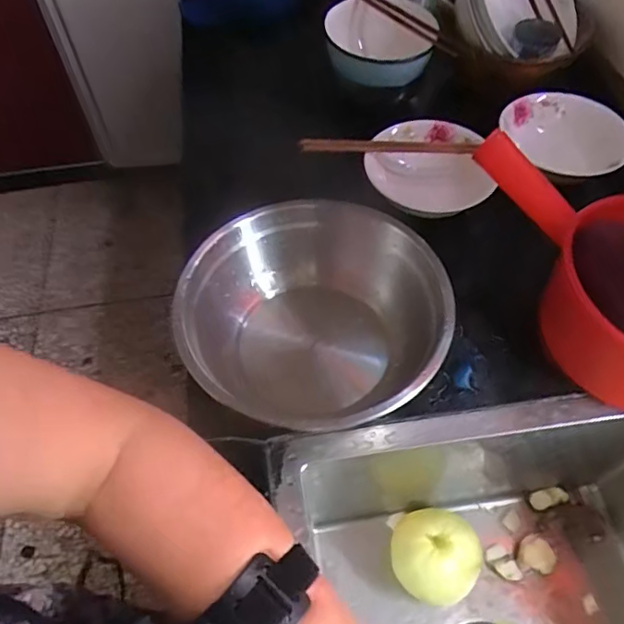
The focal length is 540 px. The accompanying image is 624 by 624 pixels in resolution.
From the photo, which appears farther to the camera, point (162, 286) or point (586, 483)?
point (162, 286)

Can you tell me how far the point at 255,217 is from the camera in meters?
0.516

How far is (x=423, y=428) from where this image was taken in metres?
0.478

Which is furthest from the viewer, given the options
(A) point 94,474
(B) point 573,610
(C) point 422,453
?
(B) point 573,610

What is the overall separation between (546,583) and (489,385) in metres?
0.270

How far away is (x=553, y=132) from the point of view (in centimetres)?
67.9

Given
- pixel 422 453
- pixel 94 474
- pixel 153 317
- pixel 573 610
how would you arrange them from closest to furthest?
pixel 94 474 → pixel 422 453 → pixel 573 610 → pixel 153 317

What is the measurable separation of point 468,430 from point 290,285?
0.221 meters

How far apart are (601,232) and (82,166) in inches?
56.34

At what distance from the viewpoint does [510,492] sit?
0.632 m

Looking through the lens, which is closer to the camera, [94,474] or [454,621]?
[94,474]

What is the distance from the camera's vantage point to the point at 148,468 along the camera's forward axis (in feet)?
0.854

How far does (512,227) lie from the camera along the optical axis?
649 millimetres

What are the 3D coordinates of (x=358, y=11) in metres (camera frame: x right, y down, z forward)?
(0.060, -0.384, 0.689)

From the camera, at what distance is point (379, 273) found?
1.689 feet

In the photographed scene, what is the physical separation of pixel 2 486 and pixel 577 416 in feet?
1.472

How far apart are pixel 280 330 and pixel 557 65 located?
0.506 m

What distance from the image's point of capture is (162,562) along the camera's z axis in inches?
10.22

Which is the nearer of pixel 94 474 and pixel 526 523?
pixel 94 474

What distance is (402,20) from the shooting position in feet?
2.583

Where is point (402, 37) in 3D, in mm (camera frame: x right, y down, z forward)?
(131, -399, 784)

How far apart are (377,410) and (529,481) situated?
0.322 metres

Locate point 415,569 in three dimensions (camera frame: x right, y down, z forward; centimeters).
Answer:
(10.6, 26.3, 55.2)
